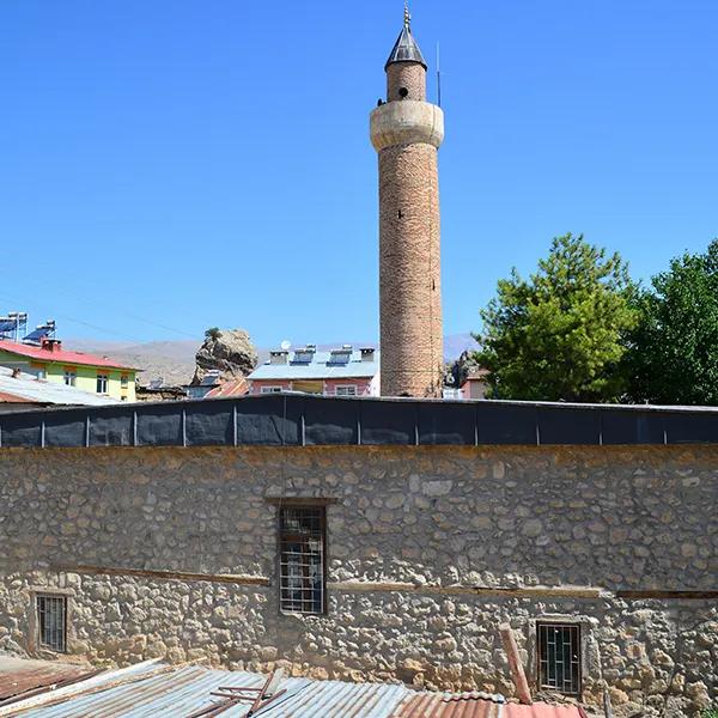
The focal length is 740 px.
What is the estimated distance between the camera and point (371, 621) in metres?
9.87

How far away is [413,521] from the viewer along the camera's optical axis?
9805 millimetres

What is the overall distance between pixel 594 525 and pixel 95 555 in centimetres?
735

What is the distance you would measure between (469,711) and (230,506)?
4262 mm

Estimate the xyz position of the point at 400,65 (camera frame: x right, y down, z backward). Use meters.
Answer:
(1.92, -13.67, -34.25)

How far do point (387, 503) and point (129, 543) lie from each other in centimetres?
410

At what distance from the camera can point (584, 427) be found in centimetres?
917

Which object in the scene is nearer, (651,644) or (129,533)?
(651,644)

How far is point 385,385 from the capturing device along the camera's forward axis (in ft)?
107

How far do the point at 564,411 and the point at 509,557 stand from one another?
2014mm

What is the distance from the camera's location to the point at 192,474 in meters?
10.9

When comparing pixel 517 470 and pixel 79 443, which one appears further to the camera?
pixel 79 443

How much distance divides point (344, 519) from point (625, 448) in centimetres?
380

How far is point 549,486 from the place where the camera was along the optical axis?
9422mm

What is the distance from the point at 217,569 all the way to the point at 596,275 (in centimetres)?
2552

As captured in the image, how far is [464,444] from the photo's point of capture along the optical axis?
9523 millimetres

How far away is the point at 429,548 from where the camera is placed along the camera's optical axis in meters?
9.73

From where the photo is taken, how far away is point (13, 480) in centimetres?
1188

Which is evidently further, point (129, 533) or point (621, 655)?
point (129, 533)

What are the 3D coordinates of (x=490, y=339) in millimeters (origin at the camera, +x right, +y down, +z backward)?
(5826, -878, -32719)

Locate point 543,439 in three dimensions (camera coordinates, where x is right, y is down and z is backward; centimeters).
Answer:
(234, 102, -930)
